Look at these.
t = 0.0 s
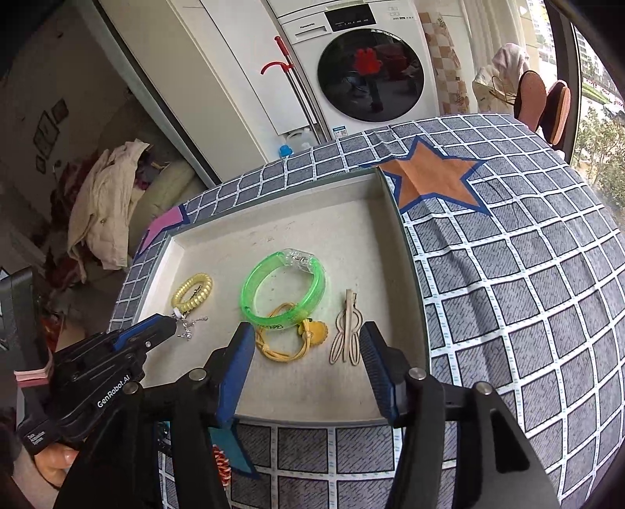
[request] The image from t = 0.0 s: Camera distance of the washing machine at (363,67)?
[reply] The washing machine at (363,67) sits about 765 mm away.
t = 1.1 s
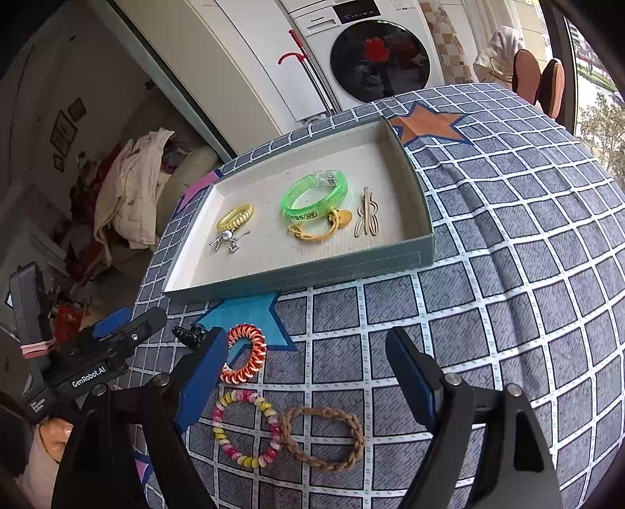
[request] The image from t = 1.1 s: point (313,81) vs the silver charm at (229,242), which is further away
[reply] My answer is point (313,81).
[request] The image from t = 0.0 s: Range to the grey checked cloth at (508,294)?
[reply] Approximately 131 mm.
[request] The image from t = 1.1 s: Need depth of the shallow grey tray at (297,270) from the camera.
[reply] It's 182 mm away.
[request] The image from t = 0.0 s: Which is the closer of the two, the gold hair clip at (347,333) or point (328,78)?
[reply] Going with the gold hair clip at (347,333).
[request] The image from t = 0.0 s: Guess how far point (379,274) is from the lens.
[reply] Close to 186 mm.
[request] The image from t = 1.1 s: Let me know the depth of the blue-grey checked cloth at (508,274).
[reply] It's 128 mm away.
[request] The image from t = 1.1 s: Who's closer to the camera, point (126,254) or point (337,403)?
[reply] Point (337,403) is closer.
